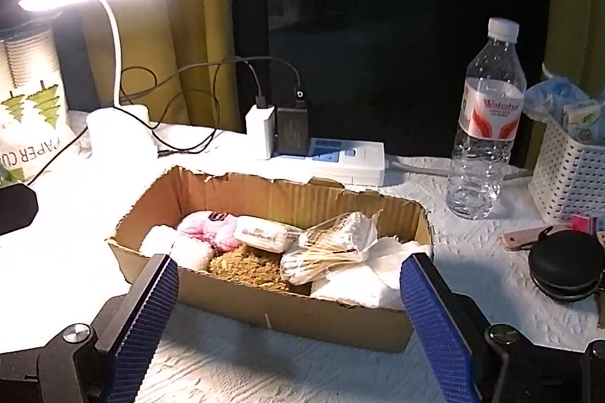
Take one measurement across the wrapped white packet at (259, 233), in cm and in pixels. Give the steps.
Actual size ≈ 5.4 cm
Opposite edges: (236, 227), (296, 243)
Size in pixels = √((296 − 236)² + (243 − 227)²) = 62 px
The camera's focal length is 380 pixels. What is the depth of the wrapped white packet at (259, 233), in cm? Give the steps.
Depth = focal length × actual size / size in pixels = 380 × 5.4 / 62 = 33.1 cm
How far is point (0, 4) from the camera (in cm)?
52.8
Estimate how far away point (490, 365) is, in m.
0.068
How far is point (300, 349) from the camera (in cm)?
27.4
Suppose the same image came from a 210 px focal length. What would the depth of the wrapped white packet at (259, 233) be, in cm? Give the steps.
Depth = focal length × actual size / size in pixels = 210 × 5.4 / 62 = 18.3 cm
